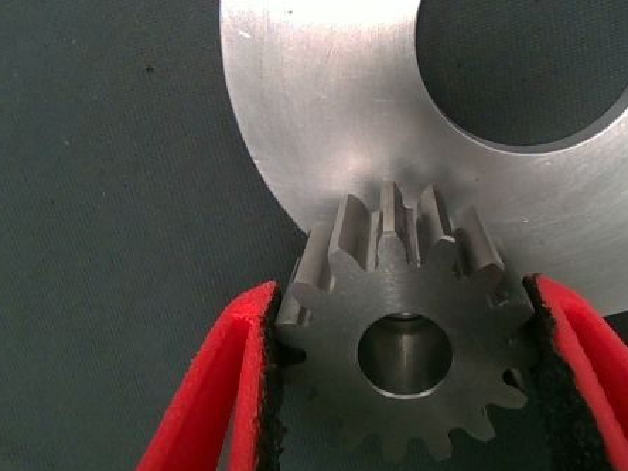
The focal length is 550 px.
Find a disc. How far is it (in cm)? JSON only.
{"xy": [320, 102], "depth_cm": 12.2}
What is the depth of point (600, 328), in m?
0.078
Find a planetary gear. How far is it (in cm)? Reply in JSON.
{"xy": [403, 340], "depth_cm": 9.3}
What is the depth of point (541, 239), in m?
0.126
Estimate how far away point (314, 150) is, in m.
0.125
